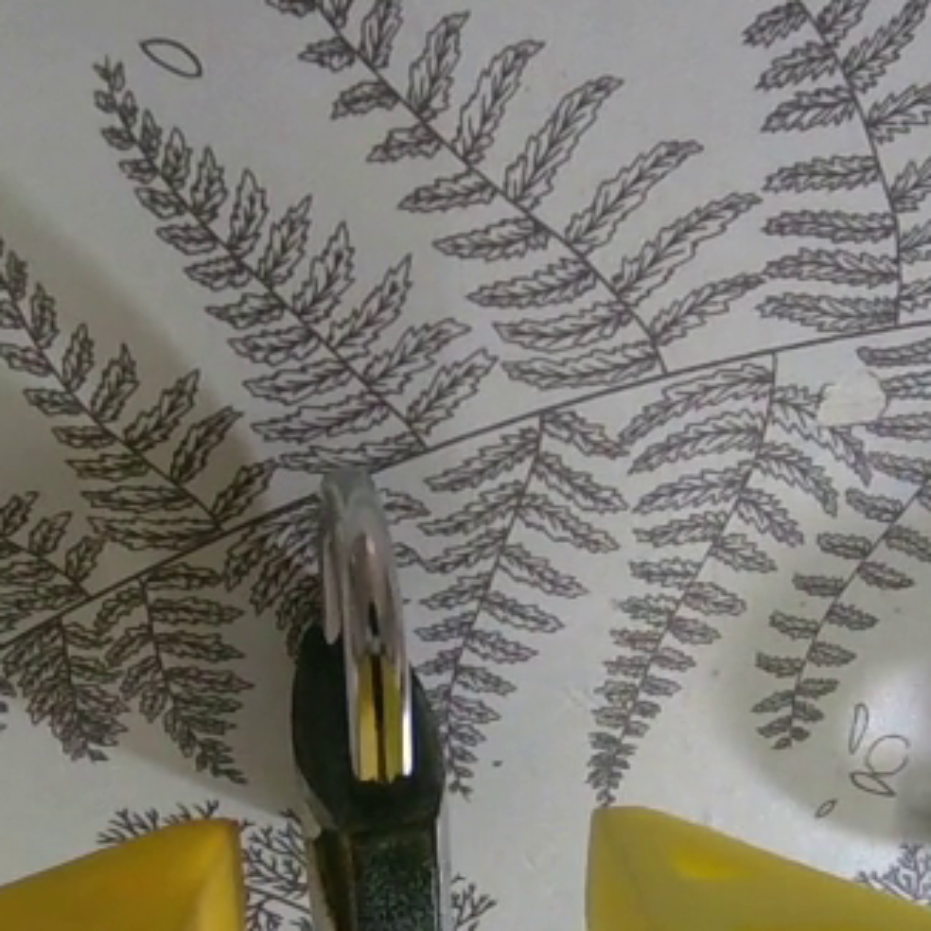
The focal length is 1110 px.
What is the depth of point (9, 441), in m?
0.102
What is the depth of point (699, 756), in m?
0.129
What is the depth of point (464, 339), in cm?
10.5
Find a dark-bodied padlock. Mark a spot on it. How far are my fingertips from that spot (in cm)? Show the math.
Where the fingertips would meet: at (419, 869), depth: about 9.4 cm
Dark-bodied padlock: at (367, 733), depth: about 10.0 cm
Ahead = object depth - fingertip depth = 10.0 - 9.4 = 0.6 cm
Right of the fingertips: about -0.5 cm
Down from the fingertips: about -1.0 cm
Straight-line distance = sqrt(ahead^2 + right^2 + down^2) = sqrt(0.6^2 + (-0.5)^2 + (-1.0)^2) = 1.3 cm
